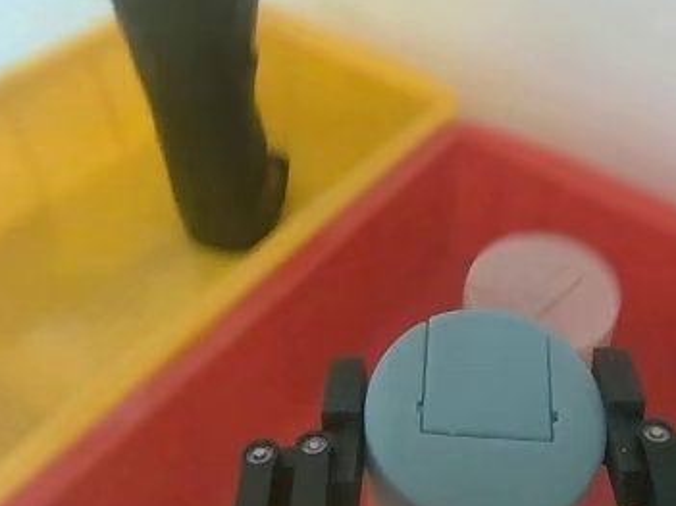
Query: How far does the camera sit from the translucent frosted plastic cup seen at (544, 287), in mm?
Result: About 230 mm
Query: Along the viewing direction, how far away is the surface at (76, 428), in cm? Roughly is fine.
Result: About 23 cm
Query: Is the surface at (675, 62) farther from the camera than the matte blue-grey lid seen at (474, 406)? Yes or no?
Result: Yes
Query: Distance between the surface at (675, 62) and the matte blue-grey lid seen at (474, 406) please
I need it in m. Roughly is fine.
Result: About 0.20 m
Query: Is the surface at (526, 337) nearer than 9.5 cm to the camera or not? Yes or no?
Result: No
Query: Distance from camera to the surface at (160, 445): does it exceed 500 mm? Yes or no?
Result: No
